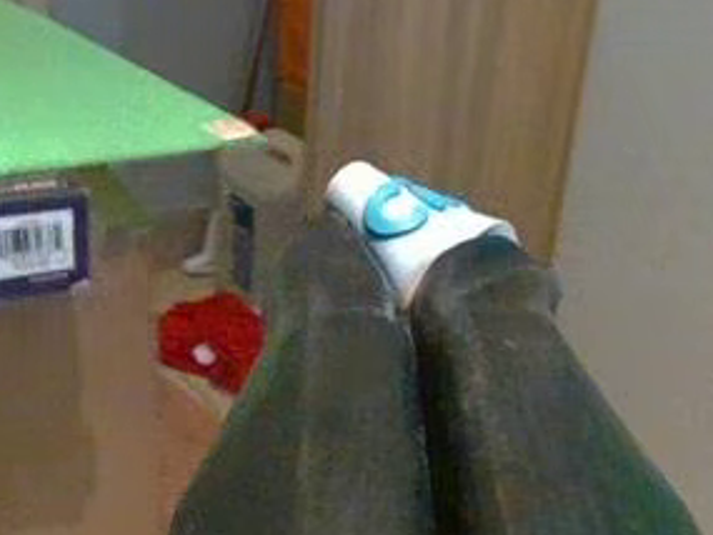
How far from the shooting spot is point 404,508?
0.208ft

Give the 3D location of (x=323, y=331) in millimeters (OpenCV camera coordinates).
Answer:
(-3, 5, 78)

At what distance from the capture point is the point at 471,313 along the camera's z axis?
79 mm

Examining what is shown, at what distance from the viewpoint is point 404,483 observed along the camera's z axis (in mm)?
65

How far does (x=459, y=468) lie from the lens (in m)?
0.07

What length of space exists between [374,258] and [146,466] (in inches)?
21.02

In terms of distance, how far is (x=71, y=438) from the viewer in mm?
566

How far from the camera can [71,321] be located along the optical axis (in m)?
0.54

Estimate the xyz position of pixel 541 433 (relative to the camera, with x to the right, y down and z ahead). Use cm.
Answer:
(1.2, 1.0, 6.6)

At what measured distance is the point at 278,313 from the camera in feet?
0.29

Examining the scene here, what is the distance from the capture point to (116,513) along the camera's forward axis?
601 mm

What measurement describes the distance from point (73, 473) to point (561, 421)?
0.55 metres

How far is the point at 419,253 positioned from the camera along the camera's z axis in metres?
0.09

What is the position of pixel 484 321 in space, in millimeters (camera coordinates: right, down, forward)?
(9, 4, 77)

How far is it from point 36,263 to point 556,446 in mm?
438
